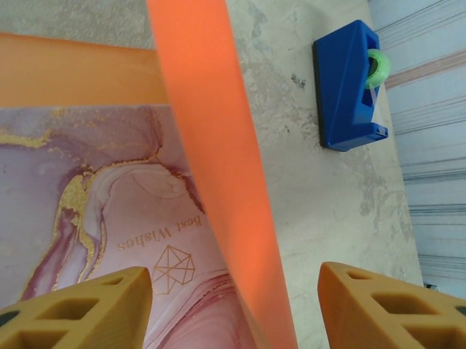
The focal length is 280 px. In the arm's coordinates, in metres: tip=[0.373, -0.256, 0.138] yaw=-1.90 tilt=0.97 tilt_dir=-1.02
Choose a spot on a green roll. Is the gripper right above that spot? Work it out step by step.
Green roll: at (381, 69)
Spot straight below the gripper: (113, 258)
Offset right in the image ~ 0.277 m
Offset up in the image ~ 0.216 m
Image right, in the arm's axes = (cos(yaw), sin(yaw)) = (cos(-1.90), sin(-1.90)) = (-0.323, -0.946)
Image up, in the arm's axes = (-sin(yaw), cos(yaw)) = (0.946, -0.323)
Move = offset right * image right + offset up * image up = 0.277 * (-0.323, -0.946) + 0.216 * (0.946, -0.323) = (0.115, -0.332) m
Target = tip + move = (0.373, -0.256) + (0.115, -0.332) = (0.488, -0.588) m
Distance to move = sqrt(0.115**2 + (-0.332)**2) = 0.351 m
Lined up (within 0.02 m)? 0.351 >= 0.02, so no
